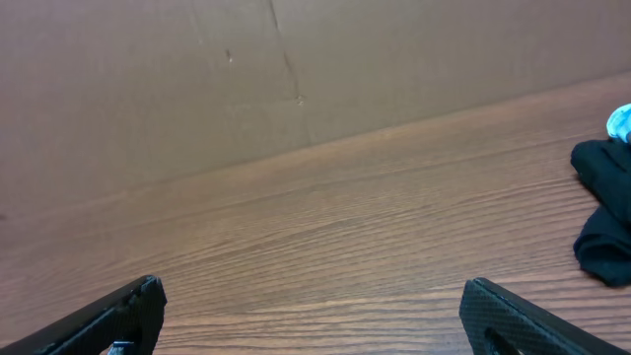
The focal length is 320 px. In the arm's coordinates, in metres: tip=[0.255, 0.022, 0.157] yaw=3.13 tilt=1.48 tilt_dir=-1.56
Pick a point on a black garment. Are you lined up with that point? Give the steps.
Black garment: pixel (603, 212)
Where the gripper would land if lowered vertically: below the image
Error right in the image ≈ 0.219 m
Error up in the image ≈ 0.162 m
Image right, in the arm's axes = (cos(yaw), sin(yaw)) = (cos(3.13), sin(3.13)) = (-1.000, 0.012)
Image up, in the arm's axes = (-sin(yaw), cos(yaw)) = (-0.012, -1.000)
Move = error right · image right + error up · image up = 0.219 · (-1.000, 0.012) + 0.162 · (-0.012, -1.000) = (-0.221, -0.159) m
Target = tip + move = (0.255, 0.022) + (-0.221, -0.159) = (0.034, -0.137) m
Length of the move = √((-0.221)² + (-0.159)²) = 0.272 m
Lined up (within 0.02 m)? 0.272 ≥ 0.02, so no
